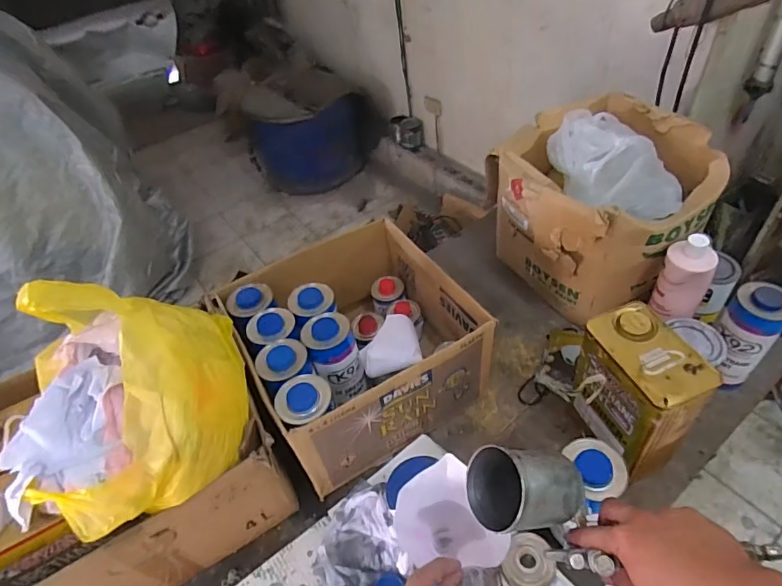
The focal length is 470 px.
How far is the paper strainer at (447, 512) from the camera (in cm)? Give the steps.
Opposite edges: (431, 465), (496, 567)
Actual size ≈ 13.3 cm
Size in pixels = √((496 − 431)² + (567 − 465)²) = 121 px
Depth = focal length × actual size ÷ size in pixels = 470 × 13.3 ÷ 121 = 51.7 cm
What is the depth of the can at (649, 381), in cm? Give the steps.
Opposite edges: (584, 325), (693, 426)
Actual size ≈ 23.0 cm
Size in pixels = √((693 − 584)² + (426 − 325)²) = 149 px
Depth = focal length × actual size ÷ size in pixels = 470 × 23.0 ÷ 149 = 72.6 cm
